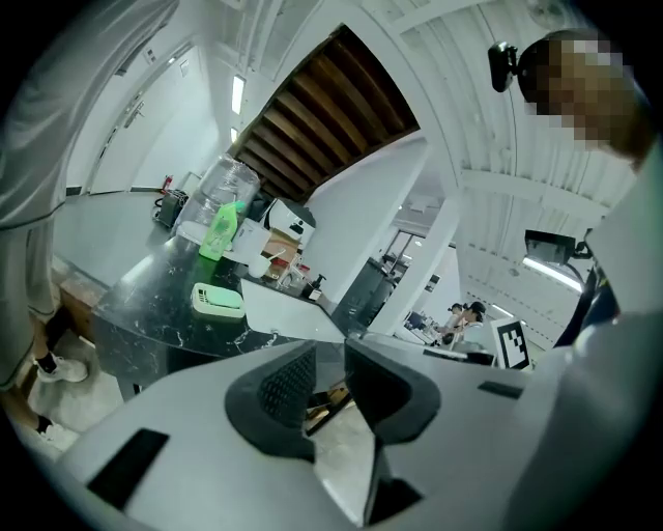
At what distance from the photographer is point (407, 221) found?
6.406 meters

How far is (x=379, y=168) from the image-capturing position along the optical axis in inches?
65.23

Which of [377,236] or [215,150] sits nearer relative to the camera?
[377,236]

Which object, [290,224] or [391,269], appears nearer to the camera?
[290,224]

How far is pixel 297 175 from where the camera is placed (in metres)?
2.242

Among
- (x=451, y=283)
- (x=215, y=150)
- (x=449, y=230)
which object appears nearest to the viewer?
(x=449, y=230)

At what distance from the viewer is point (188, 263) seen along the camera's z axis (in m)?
0.360

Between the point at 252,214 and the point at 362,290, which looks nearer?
the point at 362,290

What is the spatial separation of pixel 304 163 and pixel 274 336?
232.7 centimetres

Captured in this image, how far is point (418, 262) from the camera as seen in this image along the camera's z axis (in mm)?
1792

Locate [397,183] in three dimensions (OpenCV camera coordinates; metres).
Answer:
(0.640, -0.787, 1.377)

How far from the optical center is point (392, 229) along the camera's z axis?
274.89 inches

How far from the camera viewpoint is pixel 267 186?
2.353 meters

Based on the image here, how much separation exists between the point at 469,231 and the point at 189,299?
356.9 cm

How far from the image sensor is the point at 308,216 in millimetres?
1711

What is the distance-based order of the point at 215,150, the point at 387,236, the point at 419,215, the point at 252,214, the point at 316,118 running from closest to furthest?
the point at 316,118
the point at 252,214
the point at 215,150
the point at 419,215
the point at 387,236

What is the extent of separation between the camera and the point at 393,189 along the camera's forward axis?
1382 mm

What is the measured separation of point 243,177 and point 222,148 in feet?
14.488

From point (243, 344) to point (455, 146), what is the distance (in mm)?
2230

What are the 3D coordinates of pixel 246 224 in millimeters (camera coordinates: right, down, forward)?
(-758, -339, 1257)

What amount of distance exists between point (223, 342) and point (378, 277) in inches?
69.31

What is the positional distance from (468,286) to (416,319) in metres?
2.375

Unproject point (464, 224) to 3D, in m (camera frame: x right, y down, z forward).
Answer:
(2.252, -0.655, 2.156)
